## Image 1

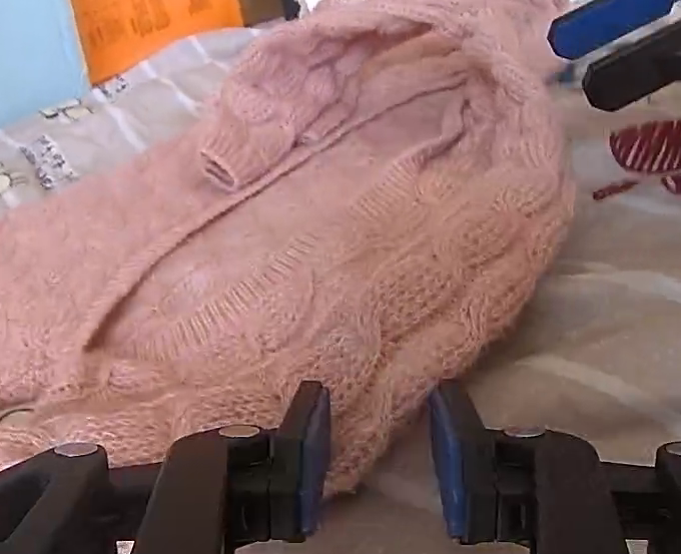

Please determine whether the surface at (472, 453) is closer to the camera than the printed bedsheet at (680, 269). Yep.
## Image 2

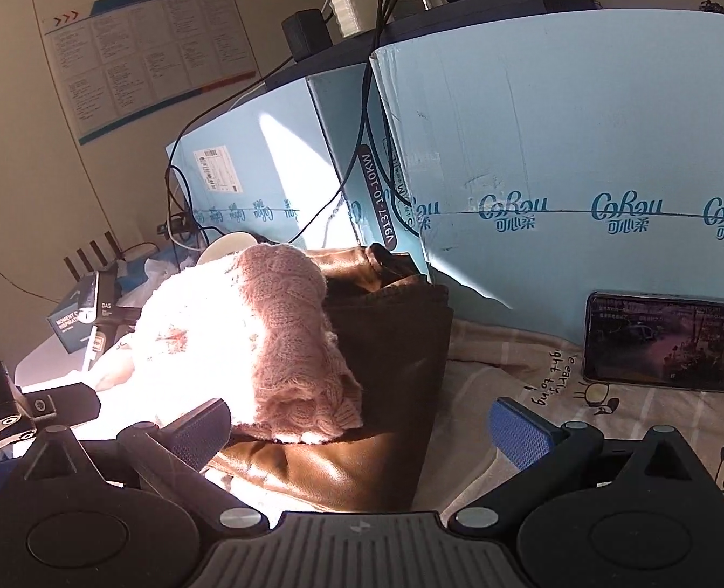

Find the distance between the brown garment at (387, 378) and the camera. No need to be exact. About 289 millimeters from the camera.
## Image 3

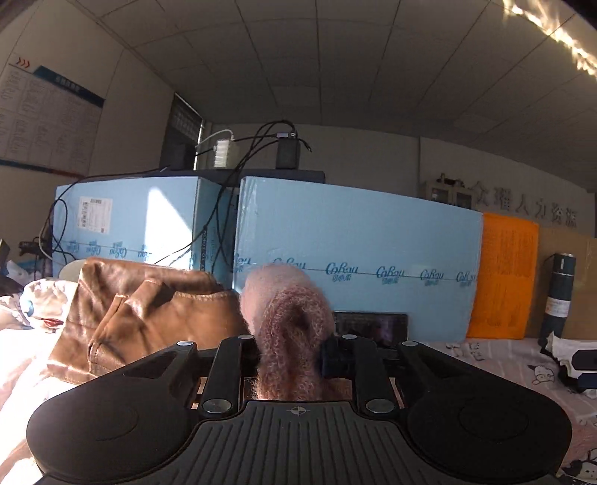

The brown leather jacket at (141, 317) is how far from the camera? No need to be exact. About 307 millimeters.
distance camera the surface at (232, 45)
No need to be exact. That's 2085 millimeters.
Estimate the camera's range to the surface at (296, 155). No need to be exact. 518 millimeters.
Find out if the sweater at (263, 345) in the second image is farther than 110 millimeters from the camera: Yep.
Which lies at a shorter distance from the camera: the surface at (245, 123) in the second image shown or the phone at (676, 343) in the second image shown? That's the phone at (676, 343) in the second image shown.
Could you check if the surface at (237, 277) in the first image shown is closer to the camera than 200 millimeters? Nope.
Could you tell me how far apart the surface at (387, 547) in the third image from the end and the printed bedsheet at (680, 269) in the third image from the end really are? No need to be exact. Around 126 millimeters, point to point.
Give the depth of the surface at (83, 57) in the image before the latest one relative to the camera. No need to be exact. 1441 millimeters or so.
